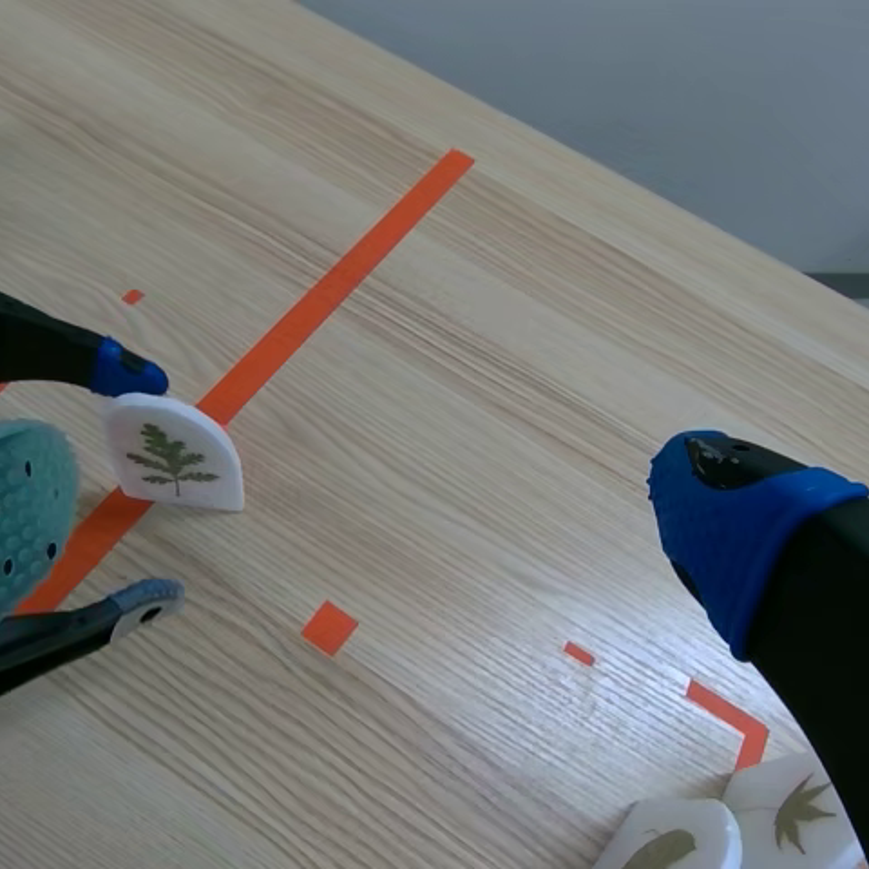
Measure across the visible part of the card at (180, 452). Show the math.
True span ≈ 5.5 cm
Endpoints: (108, 444), (239, 459)
Span in pixels = √((239 − 108)² + (459 − 444)²) = 132 px
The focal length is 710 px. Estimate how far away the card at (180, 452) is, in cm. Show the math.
Depth = focal length × true span / span in pixels = 710 × 5.5 / 132 = 29.6 cm
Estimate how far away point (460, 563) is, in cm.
35.2
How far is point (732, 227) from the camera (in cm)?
130.7
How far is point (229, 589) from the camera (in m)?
0.327
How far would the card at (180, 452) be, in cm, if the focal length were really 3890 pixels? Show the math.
Depth = focal length × true span / span in pixels = 3890 × 5.5 / 132 = 162.1 cm
